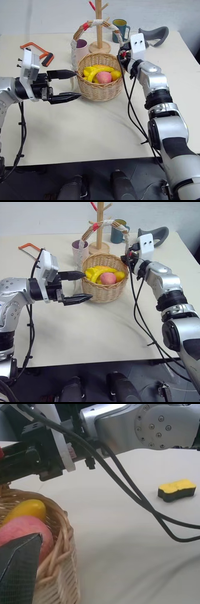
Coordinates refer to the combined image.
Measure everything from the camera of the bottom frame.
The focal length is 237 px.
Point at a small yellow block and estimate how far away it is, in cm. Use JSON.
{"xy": [177, 489], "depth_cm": 42.7}
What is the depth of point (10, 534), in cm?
22.7
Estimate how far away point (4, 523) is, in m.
0.251
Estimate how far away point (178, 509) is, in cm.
41.2
